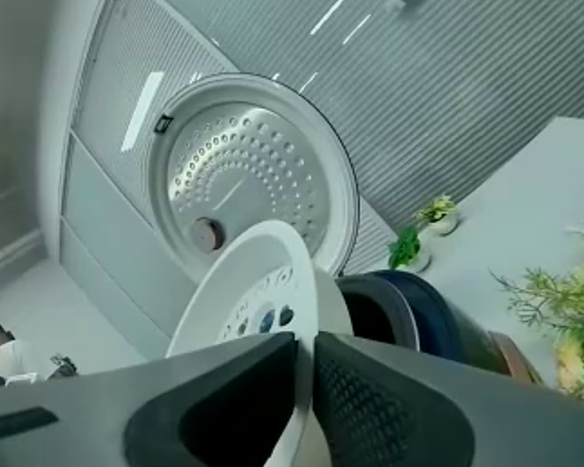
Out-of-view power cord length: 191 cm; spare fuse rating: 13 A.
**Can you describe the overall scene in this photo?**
A gripper with dark textured pads is holding a white basket-like item with holes in front of an appliance with an open round lid. Small potted plants stand on a pale surface to the right, and grey ribbed panels fill much of the background. The view is tilted.

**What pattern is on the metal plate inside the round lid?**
It has curved rows of small round dimples or holes.

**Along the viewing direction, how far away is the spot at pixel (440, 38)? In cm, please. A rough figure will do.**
roughly 63 centimetres

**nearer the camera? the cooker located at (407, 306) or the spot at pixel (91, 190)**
the cooker located at (407, 306)

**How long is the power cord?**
191 cm

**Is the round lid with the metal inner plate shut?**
No, the lid is standing open.

